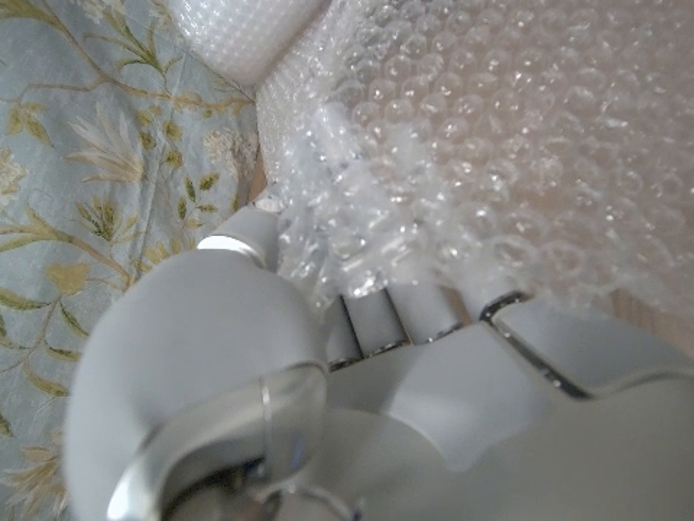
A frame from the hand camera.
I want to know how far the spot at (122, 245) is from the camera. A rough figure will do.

Approximately 0.46 m.

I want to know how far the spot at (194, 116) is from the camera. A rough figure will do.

Approximately 0.60 m.

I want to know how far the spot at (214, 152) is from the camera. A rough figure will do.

Approximately 0.61 m.

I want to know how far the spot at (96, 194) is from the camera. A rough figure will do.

Approximately 0.45 m.

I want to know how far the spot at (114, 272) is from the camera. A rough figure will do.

Approximately 0.45 m.

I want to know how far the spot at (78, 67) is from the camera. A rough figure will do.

Approximately 0.47 m.

